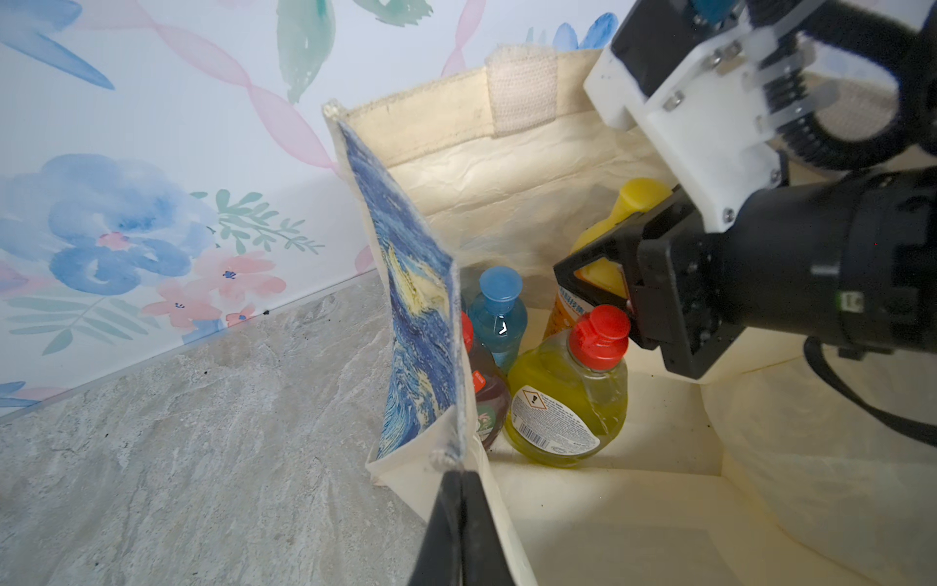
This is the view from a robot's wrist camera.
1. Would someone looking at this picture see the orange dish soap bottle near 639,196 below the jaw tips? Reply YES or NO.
NO.
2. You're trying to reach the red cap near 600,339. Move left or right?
Right.
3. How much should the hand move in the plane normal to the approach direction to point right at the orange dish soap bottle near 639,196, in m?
0.097 metres to the right, 0.054 metres up.
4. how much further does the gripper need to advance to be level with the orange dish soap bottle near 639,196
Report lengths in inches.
~4.8 inches.
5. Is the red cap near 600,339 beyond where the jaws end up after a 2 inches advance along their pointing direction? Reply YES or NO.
YES.
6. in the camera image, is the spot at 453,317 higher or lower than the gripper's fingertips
Higher.
